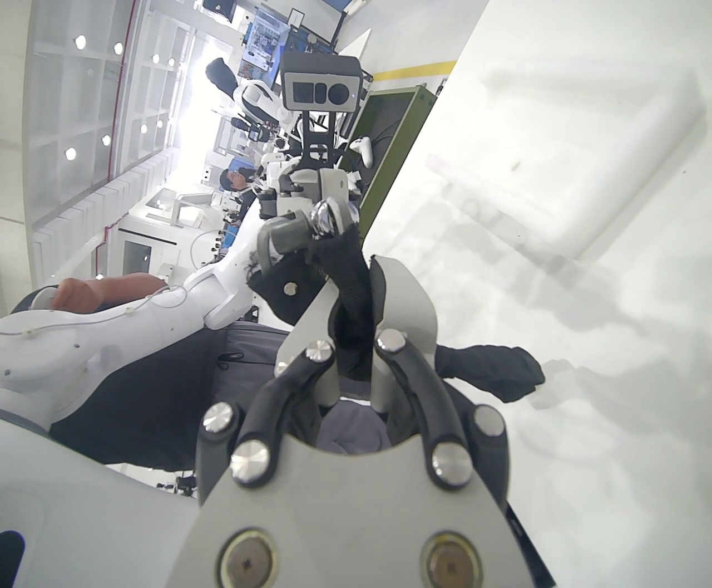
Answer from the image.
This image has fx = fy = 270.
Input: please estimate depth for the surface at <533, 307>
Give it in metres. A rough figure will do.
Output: 0.3
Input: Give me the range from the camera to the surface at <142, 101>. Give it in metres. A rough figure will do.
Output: 4.6
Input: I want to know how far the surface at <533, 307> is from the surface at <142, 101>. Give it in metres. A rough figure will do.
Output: 6.9
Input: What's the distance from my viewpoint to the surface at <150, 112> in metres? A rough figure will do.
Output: 4.8
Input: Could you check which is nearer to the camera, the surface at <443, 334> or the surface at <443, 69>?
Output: surface at <443, 334>
